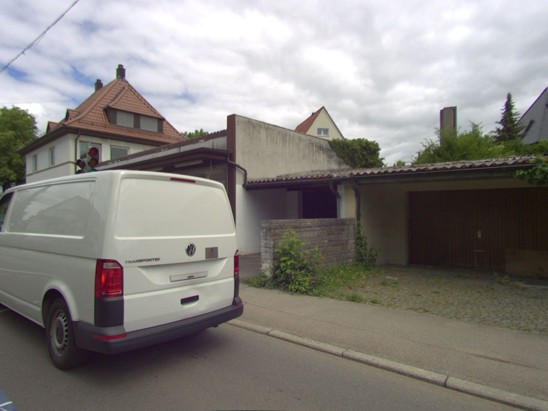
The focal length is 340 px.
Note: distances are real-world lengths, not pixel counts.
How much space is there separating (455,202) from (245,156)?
6.26 meters

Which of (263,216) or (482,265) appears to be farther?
(482,265)

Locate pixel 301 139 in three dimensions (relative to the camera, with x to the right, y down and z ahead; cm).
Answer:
(107, -255, 1373)

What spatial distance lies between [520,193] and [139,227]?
9144mm

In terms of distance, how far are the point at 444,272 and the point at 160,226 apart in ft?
30.8

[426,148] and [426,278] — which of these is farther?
[426,148]

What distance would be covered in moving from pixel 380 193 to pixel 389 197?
48 centimetres

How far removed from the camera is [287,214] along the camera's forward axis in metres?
3.52

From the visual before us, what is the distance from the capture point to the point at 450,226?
9694mm

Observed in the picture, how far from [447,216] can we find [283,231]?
7.84m

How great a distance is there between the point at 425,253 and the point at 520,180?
12.4 feet

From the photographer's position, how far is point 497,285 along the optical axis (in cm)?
833

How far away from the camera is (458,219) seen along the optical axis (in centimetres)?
958

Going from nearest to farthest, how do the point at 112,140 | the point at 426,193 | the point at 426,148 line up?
the point at 426,193
the point at 426,148
the point at 112,140

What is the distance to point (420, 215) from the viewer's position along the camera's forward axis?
1020 cm

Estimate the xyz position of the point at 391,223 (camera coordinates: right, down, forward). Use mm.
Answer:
(3415, 498, 10325)

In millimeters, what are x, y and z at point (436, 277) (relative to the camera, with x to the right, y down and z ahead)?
(4284, 1861, 9436)

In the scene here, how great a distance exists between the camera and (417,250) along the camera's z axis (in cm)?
1024

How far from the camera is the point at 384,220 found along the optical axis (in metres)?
10.5

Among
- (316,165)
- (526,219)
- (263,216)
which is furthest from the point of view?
(316,165)

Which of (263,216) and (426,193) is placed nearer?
(263,216)

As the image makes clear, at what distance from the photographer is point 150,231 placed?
243 cm

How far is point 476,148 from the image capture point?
52.9 ft
